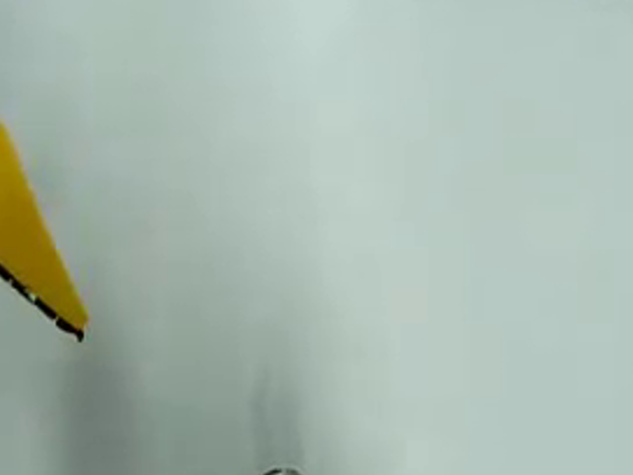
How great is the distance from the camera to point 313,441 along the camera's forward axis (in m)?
0.15

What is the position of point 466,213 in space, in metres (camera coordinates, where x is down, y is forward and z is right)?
(-0.010, 0.189, 0.060)

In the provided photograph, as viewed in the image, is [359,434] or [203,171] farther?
[203,171]

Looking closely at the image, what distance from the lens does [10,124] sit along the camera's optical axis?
184 mm

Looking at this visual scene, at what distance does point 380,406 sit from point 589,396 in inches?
3.47

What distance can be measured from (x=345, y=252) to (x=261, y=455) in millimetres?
77

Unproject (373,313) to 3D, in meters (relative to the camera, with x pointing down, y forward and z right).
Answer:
(0.026, 0.170, 0.020)

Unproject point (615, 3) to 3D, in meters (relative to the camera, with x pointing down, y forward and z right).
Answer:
(-0.164, 0.266, 0.208)

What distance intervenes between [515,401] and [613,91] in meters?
0.18

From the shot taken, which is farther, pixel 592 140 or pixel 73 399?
pixel 592 140

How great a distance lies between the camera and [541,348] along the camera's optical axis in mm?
172

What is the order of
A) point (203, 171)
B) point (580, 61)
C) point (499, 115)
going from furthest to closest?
point (580, 61) → point (499, 115) → point (203, 171)

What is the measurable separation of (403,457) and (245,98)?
0.497ft

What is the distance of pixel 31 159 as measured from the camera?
17.8 centimetres

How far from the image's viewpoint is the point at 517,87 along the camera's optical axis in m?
0.22

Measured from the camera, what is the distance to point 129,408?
0.489 feet

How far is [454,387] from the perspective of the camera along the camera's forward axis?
0.536 feet

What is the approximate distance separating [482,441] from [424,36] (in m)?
0.18

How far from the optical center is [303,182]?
0.19 meters

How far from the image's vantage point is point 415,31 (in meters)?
0.22

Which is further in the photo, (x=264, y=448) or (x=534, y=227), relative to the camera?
(x=534, y=227)

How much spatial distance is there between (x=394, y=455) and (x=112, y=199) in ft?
0.45

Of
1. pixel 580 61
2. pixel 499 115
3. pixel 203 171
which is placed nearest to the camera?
pixel 203 171
